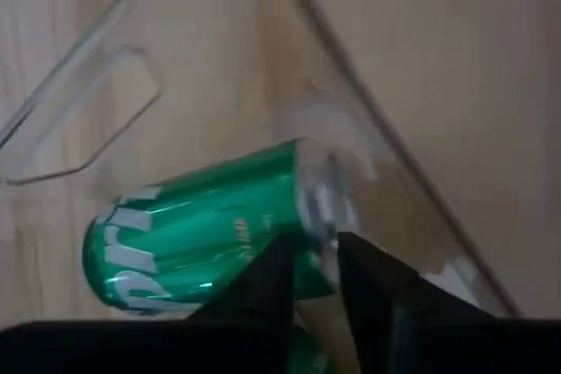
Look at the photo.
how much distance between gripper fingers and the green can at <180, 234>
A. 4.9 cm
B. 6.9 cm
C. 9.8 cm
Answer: A
